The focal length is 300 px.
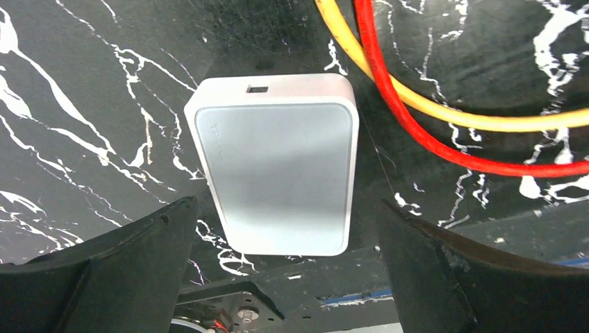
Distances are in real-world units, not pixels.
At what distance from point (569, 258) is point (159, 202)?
27.6cm

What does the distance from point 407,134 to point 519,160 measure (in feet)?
0.200

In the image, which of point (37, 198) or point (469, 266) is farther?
point (37, 198)

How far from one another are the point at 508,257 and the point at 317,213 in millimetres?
87

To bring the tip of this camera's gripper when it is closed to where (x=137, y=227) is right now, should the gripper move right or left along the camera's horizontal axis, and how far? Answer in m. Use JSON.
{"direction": "left", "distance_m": 0.049}

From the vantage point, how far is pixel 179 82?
0.136 metres

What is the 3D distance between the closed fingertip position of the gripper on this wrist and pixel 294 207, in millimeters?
5

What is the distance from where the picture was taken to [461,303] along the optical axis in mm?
76

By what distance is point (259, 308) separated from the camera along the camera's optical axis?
0.273 m

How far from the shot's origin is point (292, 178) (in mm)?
138

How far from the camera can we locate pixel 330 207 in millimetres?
149

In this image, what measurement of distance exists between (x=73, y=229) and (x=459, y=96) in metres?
0.261

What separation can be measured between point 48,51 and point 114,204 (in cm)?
10.0

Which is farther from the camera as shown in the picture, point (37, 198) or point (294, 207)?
point (37, 198)

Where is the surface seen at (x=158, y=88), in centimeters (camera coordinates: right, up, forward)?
(-6.0, 3.7, 13.8)

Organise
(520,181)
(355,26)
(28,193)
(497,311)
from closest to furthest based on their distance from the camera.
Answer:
(497,311)
(355,26)
(520,181)
(28,193)

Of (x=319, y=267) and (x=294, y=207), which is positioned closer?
(x=294, y=207)

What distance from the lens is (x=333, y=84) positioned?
11.9 cm

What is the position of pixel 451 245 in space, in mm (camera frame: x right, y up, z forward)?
(47, -22, 87)

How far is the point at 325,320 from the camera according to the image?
0.286 metres

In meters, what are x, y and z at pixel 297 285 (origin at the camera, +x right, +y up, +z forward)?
(0.007, -0.098, 0.252)

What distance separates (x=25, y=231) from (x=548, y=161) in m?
0.343

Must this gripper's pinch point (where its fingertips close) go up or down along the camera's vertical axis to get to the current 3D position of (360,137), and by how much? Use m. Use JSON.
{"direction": "up", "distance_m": 0.033}

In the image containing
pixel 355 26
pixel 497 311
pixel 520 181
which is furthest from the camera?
pixel 520 181

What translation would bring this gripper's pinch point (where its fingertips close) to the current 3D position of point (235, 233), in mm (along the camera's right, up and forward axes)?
(-28, -18, 20)

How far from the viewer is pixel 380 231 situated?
0.143 meters

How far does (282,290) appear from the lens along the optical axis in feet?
0.849
